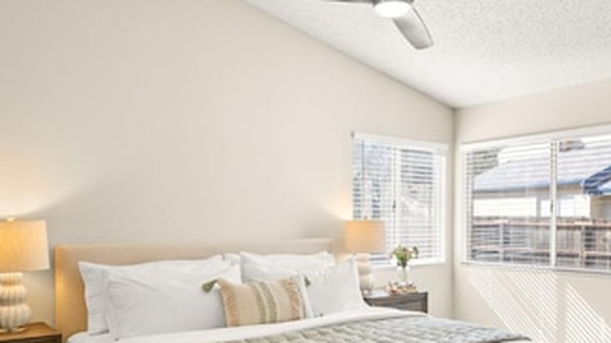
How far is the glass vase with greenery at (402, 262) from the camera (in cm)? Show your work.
Endpoints: (403, 245), (403, 285)
Actual size ≈ 35.1 cm
Size in the image = 285 - 245 = 40 px
Focal length ≈ 580 px
Distance from the camera = focal length · actual size / size in the image = 580 · 35.1 / 40 = 508.9 cm
